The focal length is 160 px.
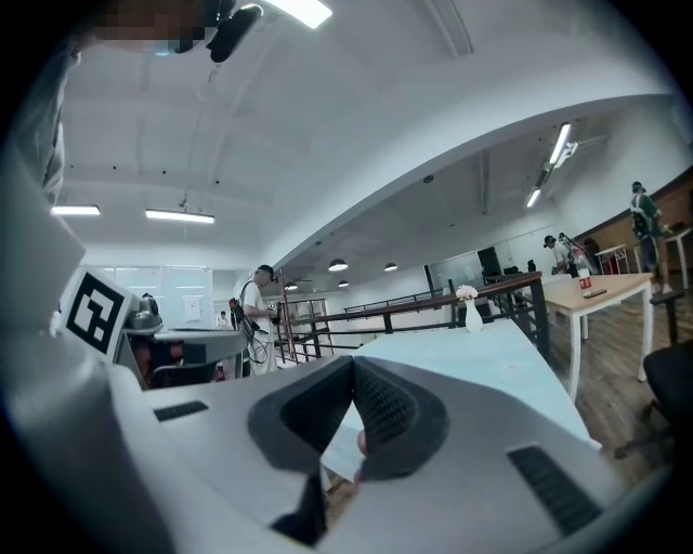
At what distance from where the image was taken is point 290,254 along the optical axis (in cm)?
276.3

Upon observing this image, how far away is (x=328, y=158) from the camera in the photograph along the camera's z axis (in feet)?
6.83

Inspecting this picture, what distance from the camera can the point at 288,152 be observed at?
7.617ft

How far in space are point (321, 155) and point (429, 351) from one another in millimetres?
2881

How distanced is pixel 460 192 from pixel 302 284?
20.324ft

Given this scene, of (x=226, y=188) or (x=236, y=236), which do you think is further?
(x=236, y=236)

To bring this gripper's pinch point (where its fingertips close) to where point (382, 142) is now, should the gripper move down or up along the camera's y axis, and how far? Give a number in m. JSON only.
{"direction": "up", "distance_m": 1.538}

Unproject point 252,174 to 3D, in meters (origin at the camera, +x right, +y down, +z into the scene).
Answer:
(-1.951, -1.947, 2.551)

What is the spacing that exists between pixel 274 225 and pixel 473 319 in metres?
3.63

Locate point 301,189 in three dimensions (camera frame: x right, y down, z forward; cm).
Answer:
(-90.1, -146.8, 252.6)

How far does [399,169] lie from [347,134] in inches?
46.30

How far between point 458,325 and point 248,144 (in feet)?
12.10

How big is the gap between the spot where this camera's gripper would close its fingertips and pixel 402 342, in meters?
1.09

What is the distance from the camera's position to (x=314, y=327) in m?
2.35

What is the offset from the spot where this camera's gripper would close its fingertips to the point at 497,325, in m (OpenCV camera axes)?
(0.885, 0.250, 0.688)

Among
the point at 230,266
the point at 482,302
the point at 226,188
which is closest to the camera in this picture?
the point at 226,188

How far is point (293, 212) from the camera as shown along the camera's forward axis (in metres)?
2.67

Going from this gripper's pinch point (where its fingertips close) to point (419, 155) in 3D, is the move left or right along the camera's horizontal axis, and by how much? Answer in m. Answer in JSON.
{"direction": "right", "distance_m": 0.603}

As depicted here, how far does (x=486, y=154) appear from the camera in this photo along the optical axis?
2313 millimetres

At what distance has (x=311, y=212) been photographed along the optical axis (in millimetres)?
2292

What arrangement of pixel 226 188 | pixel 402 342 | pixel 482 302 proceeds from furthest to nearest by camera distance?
pixel 482 302
pixel 226 188
pixel 402 342

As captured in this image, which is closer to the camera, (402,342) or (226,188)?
(402,342)

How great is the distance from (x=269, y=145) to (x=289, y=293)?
5213 mm

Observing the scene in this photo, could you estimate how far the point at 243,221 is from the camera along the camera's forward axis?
3.46 meters

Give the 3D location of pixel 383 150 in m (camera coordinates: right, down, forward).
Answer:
(0.315, -1.349, 1.498)

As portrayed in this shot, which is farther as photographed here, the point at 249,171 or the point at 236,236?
the point at 236,236

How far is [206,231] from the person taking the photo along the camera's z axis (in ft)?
9.38
